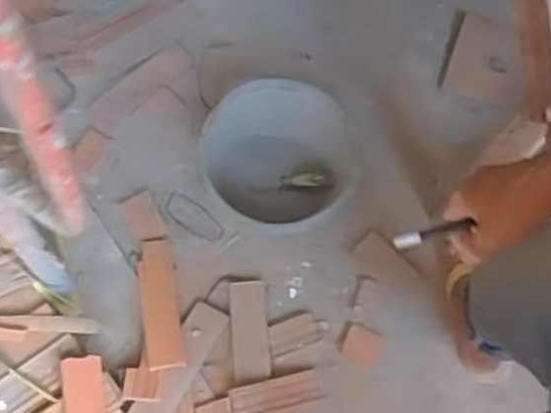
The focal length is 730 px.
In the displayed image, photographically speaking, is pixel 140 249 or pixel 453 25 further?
pixel 453 25

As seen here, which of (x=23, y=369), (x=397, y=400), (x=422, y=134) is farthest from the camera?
(x=422, y=134)

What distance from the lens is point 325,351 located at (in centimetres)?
125.6

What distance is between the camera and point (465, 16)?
4.924 ft

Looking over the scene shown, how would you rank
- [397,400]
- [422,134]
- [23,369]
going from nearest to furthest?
1. [23,369]
2. [397,400]
3. [422,134]

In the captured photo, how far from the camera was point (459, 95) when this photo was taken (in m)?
1.442

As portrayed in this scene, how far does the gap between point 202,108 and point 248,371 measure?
0.497 meters

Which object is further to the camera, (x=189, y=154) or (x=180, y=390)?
(x=189, y=154)

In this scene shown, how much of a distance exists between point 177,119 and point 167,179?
0.116 metres

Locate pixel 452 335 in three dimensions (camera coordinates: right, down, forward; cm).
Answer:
(30.1, 22.0, 127.1)

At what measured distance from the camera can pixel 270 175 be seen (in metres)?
1.291

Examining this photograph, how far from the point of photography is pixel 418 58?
1465 mm

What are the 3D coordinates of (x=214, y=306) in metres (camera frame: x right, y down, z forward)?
(-0.106, 0.174, 1.262)

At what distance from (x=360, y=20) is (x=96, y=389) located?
0.879m

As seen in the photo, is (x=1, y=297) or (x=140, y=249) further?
(x=140, y=249)

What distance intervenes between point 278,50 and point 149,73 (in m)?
0.271

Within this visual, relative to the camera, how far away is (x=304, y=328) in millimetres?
1270

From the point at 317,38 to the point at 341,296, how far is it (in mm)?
524

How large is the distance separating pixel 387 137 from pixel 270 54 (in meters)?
0.290

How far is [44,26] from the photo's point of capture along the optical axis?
1.328 meters

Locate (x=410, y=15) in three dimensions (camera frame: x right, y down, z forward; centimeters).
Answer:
(27.1, -38.7, 150.0)

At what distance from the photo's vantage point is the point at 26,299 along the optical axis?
1.151 m

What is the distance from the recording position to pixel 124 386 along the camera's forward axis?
3.824 ft
